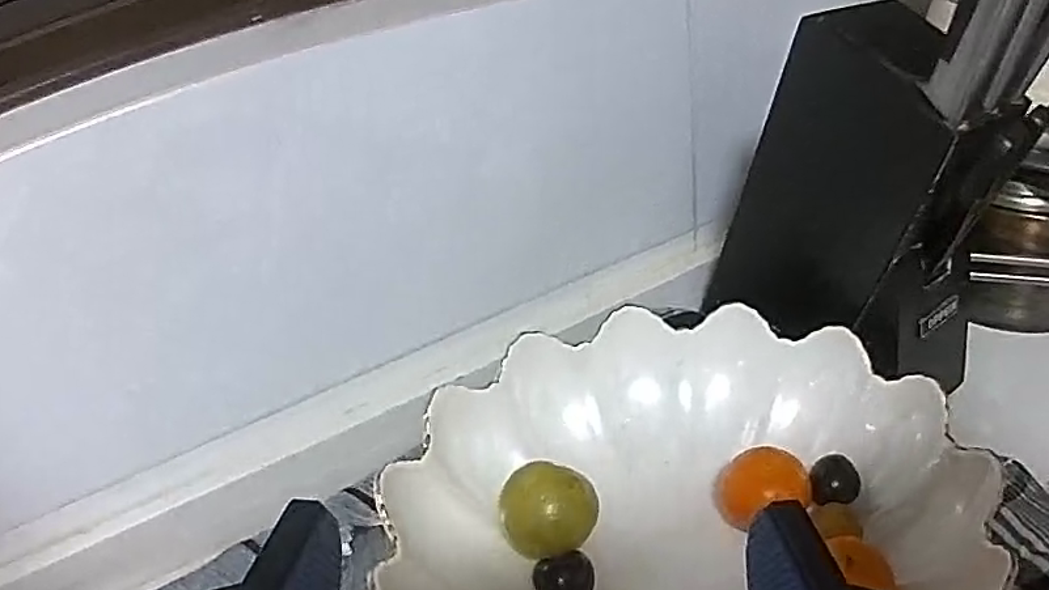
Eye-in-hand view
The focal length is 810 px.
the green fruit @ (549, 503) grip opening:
4.6 cm
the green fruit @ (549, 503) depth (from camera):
36.9 cm
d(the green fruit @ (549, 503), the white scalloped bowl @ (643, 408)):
10.1 cm
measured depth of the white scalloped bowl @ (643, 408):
44.8 cm
